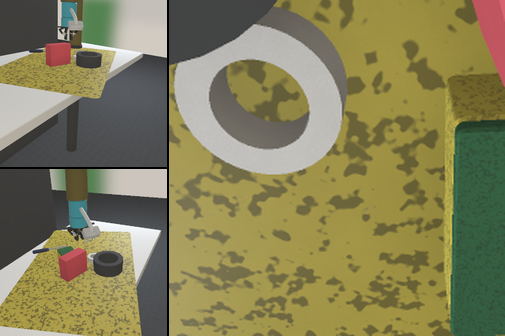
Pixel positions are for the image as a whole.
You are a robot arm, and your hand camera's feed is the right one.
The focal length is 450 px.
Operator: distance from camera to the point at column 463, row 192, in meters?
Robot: Depth: 0.138 m.
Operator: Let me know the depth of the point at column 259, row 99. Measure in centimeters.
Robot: Roughly 17.4 cm.
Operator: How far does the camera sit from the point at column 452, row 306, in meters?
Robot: Approximately 0.170 m.
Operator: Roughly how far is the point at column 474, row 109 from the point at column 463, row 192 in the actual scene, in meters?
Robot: Roughly 0.026 m in a straight line.
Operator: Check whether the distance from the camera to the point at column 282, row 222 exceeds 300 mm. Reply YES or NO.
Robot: NO.
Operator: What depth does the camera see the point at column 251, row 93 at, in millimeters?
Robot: Its depth is about 173 mm.
